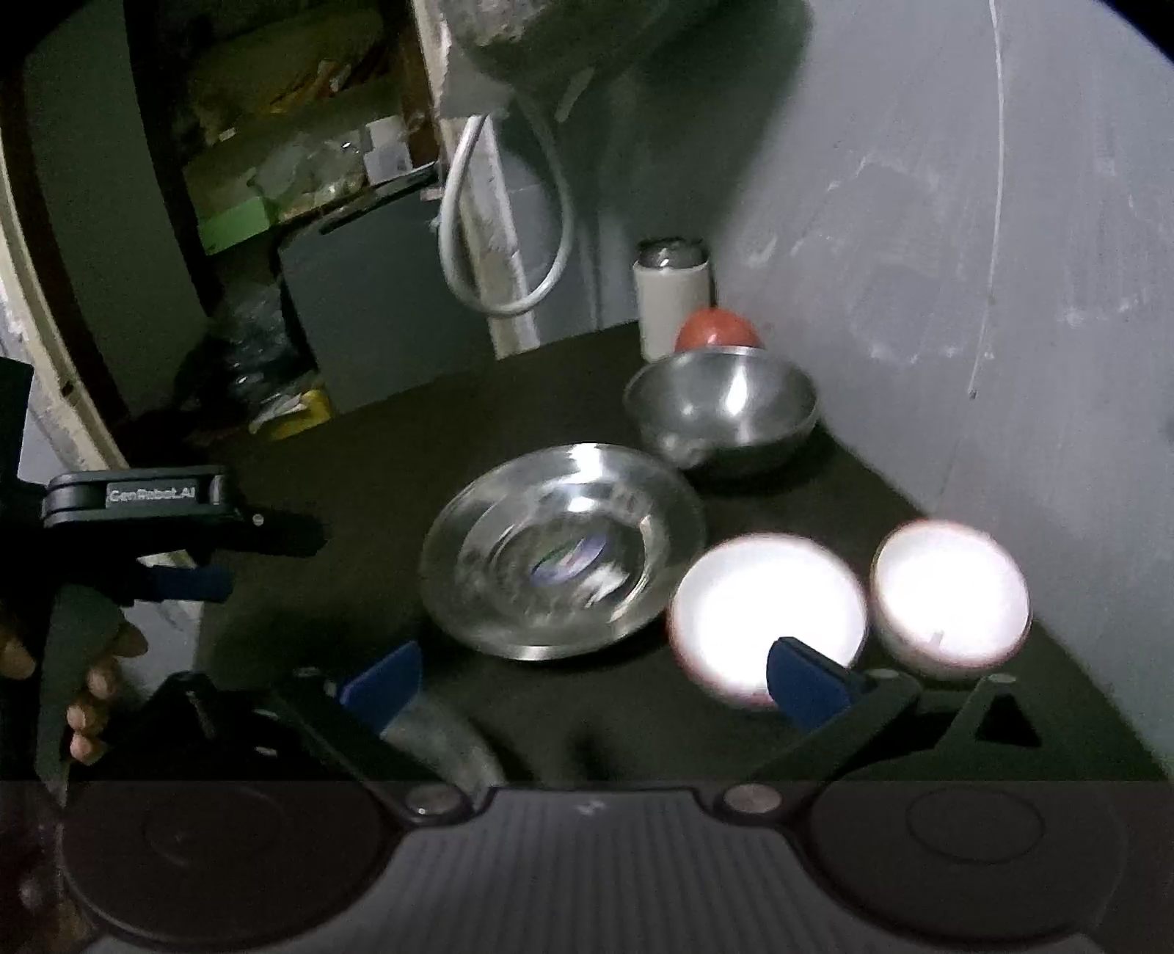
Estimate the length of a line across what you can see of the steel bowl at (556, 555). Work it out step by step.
Real size ~ 16.0 cm
Edges: (420, 573), (704, 531)
Apparent size = sqrt((704 - 420)**2 + (573 - 531)**2) = 287 px
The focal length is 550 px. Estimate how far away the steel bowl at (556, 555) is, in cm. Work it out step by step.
Distance = focal length * real size / apparent size = 550 * 16.0 / 287 = 30.7 cm
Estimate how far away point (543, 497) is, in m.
0.35
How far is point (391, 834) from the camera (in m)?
0.05
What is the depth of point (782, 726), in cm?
22.2
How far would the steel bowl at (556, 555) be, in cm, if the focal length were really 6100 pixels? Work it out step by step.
Distance = focal length * real size / apparent size = 6100 * 16.0 / 287 = 340.1 cm
